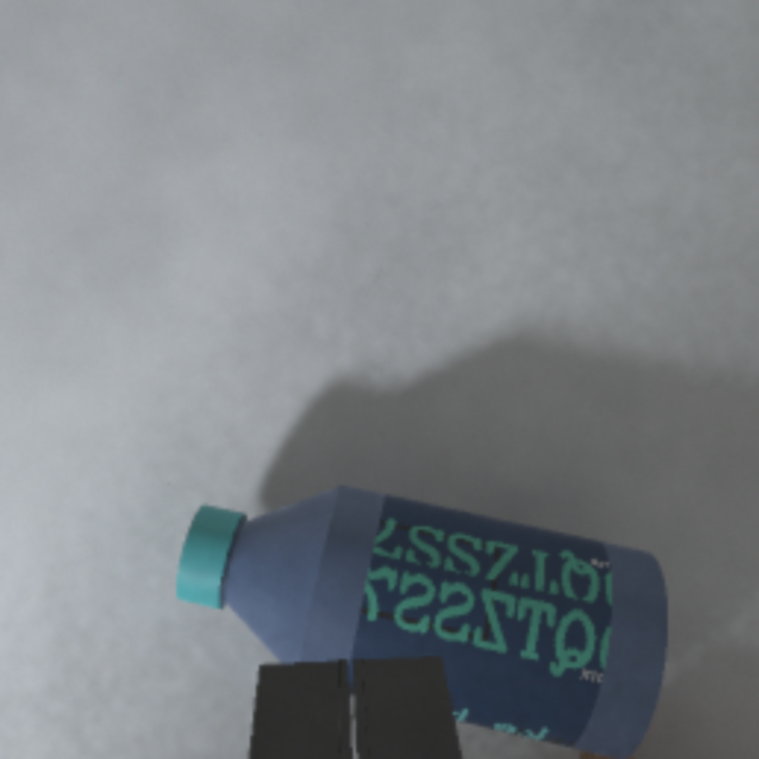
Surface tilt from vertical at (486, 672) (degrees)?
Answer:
~71°
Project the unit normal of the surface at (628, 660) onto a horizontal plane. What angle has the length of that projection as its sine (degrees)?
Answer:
~4°
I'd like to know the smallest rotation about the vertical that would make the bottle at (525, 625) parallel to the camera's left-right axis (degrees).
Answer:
~12°
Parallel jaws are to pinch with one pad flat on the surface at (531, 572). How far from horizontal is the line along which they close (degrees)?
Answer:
~52°
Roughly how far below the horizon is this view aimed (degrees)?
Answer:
~83°
